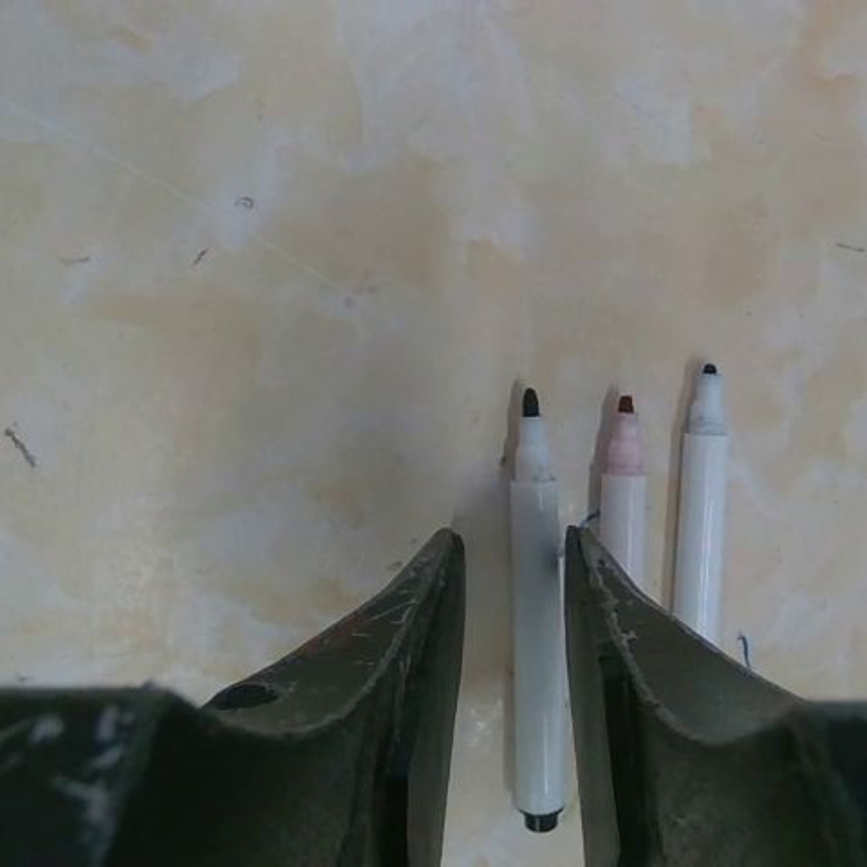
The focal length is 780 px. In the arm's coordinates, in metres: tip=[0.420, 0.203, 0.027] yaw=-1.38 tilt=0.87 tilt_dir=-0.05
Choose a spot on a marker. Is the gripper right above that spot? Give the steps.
Marker: pixel (542, 723)
Where the gripper would land: (509, 543)
Gap right in the picture ≈ 0.007 m
Gap up in the picture ≈ -0.036 m
Picture right, in the arm's axes = (cos(yaw), sin(yaw)) = (cos(-1.38), sin(-1.38)) = (0.190, -0.982)
Picture up, in the arm's axes = (-sin(yaw), cos(yaw)) = (0.982, 0.190)
Move = gap right × picture right + gap up × picture up = 0.007 × (0.190, -0.982) + (-0.036) × (0.982, 0.190) = (-0.034, -0.014) m
Target = tip + move = (0.420, 0.203) + (-0.034, -0.014) = (0.386, 0.189) m
Length of the move = √((-0.034)² + (-0.014)²) = 0.037 m
Lined up (within 0.02 m)? 0.037 ≥ 0.02, so no
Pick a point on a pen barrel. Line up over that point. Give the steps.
Pen barrel: pixel (622, 488)
Where the gripper would land: (509, 543)
Gap right in the picture ≈ 0.023 m
Gap up in the picture ≈ 0.011 m
Picture right, in the arm's axes = (cos(yaw), sin(yaw)) = (cos(-1.38), sin(-1.38)) = (0.190, -0.982)
Picture up, in the arm's axes = (-sin(yaw), cos(yaw)) = (0.982, 0.190)
Move = gap right × picture right + gap up × picture up = 0.023 × (0.190, -0.982) + 0.011 × (0.982, 0.190) = (0.015, -0.020) m
Target = tip + move = (0.420, 0.203) + (0.015, -0.020) = (0.435, 0.183) m
Length of the move = √(0.015² + (-0.020)²) = 0.025 m
Already lined up (within 0.02 m)? 0.025 ≥ 0.02, so no
